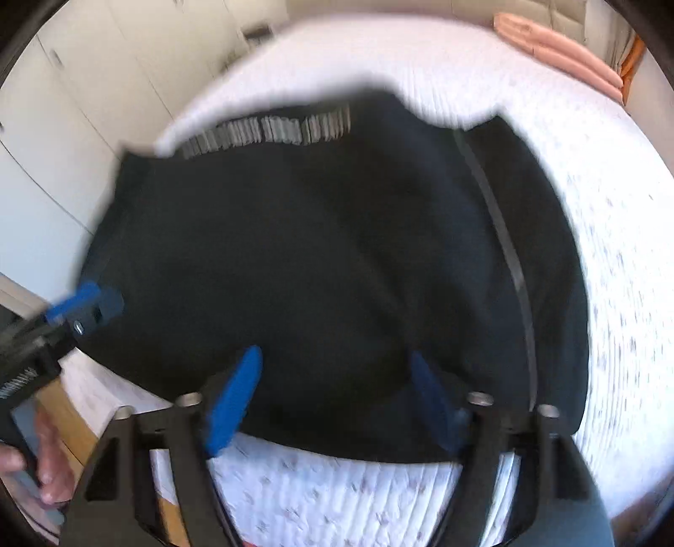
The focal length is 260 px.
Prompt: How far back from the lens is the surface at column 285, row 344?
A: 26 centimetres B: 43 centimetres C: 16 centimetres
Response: C

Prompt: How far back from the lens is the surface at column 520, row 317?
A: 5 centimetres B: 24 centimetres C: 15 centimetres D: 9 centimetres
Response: C

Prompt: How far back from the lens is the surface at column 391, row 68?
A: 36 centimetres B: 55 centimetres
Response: A

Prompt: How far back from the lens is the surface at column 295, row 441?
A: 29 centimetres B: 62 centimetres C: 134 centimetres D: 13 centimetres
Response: D

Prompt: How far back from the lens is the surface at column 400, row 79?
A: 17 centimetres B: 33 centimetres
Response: B

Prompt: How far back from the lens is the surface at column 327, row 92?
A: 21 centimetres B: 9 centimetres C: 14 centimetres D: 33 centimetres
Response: D

